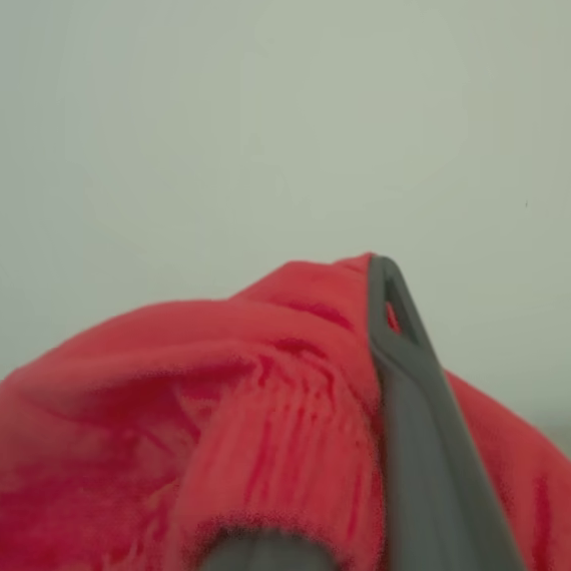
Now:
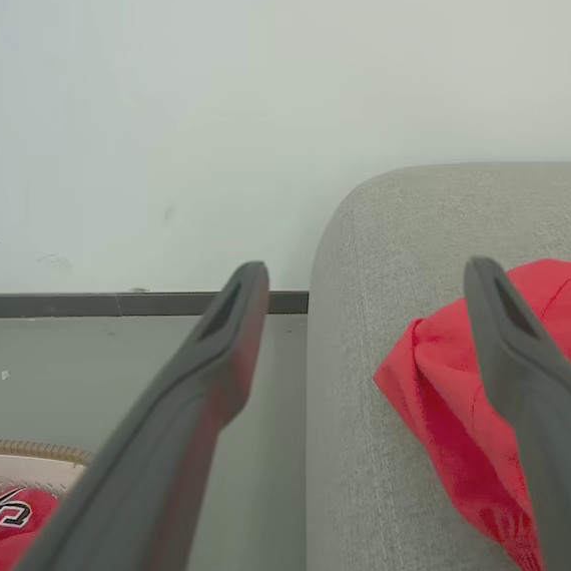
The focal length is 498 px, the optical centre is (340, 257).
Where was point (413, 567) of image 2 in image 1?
out of view
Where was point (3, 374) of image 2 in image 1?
out of view
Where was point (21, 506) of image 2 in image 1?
out of view
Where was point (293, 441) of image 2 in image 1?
out of view
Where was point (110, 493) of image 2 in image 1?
on the gripper
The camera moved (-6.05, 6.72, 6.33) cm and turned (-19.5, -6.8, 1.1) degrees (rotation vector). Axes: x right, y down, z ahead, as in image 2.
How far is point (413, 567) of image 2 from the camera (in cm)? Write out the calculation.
Same point in image 1: out of view, so can't triangulate
Depth ≈ 20.4 cm
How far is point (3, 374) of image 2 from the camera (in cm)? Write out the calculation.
Same point in image 1: out of view, so can't triangulate
Depth ≈ 65.7 cm
